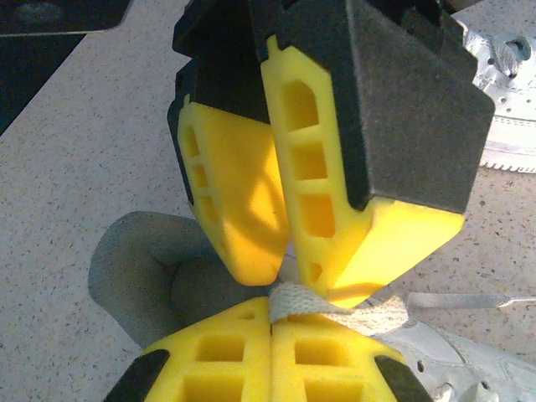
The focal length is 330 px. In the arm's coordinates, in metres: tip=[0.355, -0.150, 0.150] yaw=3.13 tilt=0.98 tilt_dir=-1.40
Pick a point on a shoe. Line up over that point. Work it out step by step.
Shoe: at (452, 359)
Where the gripper would land: (326, 349)
Error right in the picture ≈ 0.058 m
Error up in the picture ≈ -0.008 m
Picture right, in the arm's axes = (cos(yaw), sin(yaw)) = (cos(3.13), sin(3.13)) = (-1.000, 0.012)
Picture up, in the arm's axes = (-sin(yaw), cos(yaw)) = (-0.012, -1.000)
Move = error right × picture right + error up × picture up = 0.058 × (-1.000, 0.012) + (-0.008) × (-0.012, -1.000) = (-0.058, 0.009) m
Goal = tip + move = (0.355, -0.150) + (-0.058, 0.009) = (0.297, -0.141) m
Distance to move = √((-0.058)² + 0.009²) = 0.059 m
Lined up before moving (within 0.02 m)? 0.059 ≥ 0.02, so no
